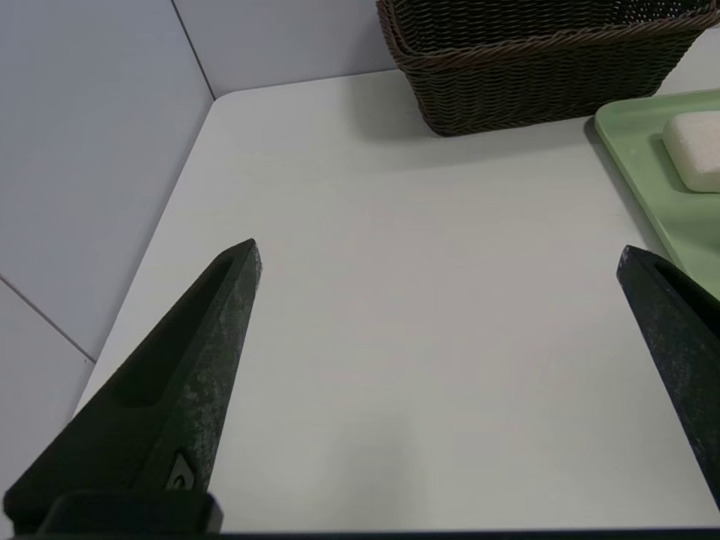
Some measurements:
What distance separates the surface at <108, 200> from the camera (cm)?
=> Estimated at 41.4 cm.
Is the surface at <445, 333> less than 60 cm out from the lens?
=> yes
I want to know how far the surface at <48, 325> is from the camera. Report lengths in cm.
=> 33.6 cm from the camera.
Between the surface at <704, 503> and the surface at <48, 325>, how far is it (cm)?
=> Around 40.3 cm.
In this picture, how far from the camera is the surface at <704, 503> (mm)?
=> The depth is 226 mm.
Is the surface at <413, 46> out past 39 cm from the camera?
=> yes
